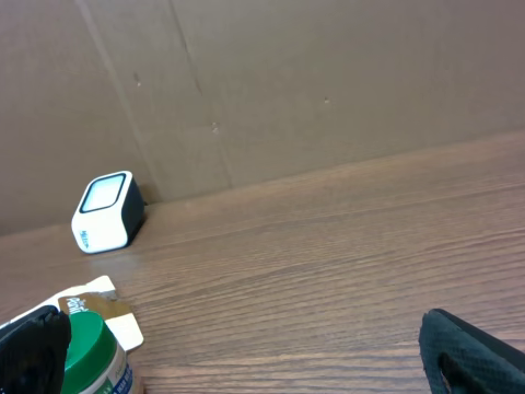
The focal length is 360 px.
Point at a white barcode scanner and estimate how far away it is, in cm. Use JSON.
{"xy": [107, 218], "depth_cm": 54.7}
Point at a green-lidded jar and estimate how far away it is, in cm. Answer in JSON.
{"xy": [97, 370], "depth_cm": 25.4}
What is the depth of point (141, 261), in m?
0.52
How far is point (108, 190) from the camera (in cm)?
59.3
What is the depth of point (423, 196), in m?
0.46
